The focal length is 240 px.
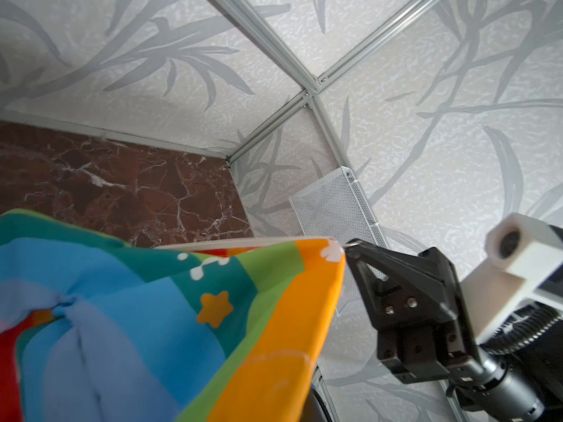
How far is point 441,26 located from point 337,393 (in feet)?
3.391

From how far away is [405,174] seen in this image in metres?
0.663

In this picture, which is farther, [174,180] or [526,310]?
[174,180]

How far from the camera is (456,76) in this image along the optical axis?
1.964 ft

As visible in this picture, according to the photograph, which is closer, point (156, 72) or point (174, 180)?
point (156, 72)

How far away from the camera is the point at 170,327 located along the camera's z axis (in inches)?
4.69

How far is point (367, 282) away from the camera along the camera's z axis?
21.7cm

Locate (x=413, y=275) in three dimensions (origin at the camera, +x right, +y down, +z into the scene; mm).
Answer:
(106, 49, 197)

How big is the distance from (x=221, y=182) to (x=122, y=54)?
1.384 ft

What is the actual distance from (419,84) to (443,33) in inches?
4.53

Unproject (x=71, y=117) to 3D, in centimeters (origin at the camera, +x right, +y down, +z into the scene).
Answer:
(-44.0, -18.3, 47.7)

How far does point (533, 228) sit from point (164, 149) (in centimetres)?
70.6

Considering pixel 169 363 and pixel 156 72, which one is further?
pixel 156 72

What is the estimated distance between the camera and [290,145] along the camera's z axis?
2.685 ft

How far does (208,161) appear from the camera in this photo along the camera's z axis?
0.778 meters

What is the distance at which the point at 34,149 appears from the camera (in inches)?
15.71

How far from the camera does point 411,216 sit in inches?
26.06

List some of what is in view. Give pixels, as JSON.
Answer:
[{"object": "fabric", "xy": [118, 310]}]
